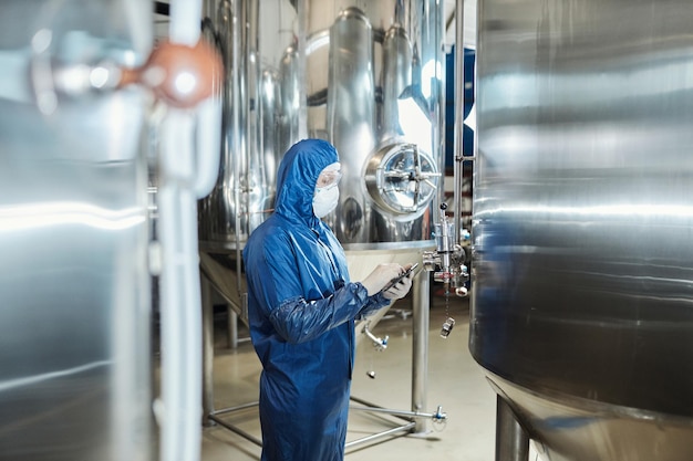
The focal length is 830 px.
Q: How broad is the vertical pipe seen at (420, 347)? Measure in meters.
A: Just about 0.08 meters.
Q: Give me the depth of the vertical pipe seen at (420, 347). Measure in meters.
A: Approximately 4.09 meters.
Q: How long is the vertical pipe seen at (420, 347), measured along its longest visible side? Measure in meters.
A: It measures roughly 0.80 meters.
